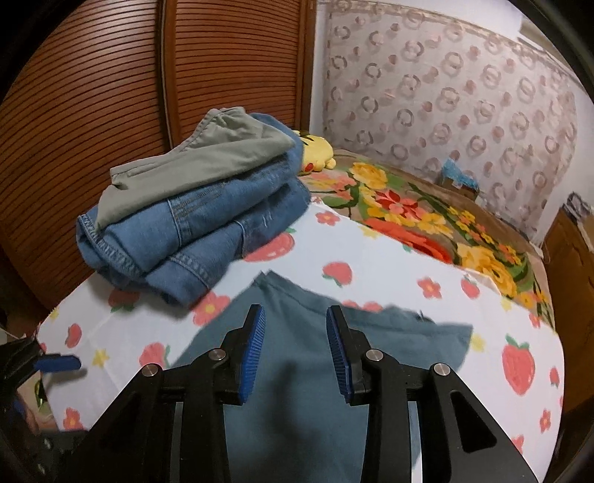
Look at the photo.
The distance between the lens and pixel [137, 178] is 18.4 cm.
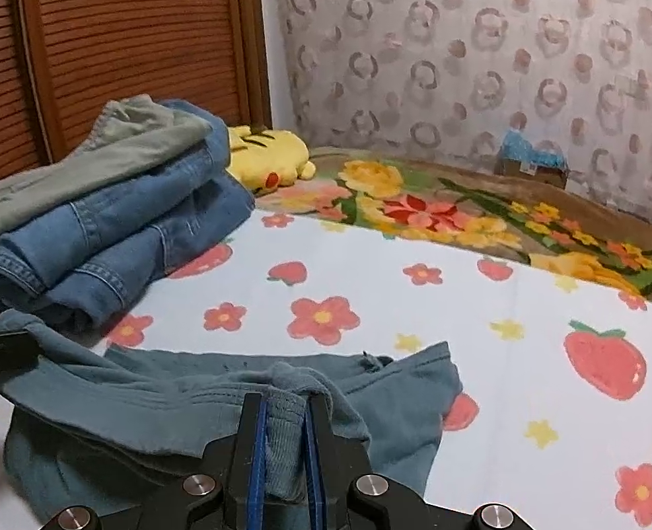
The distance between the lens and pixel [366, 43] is 202.6 cm.
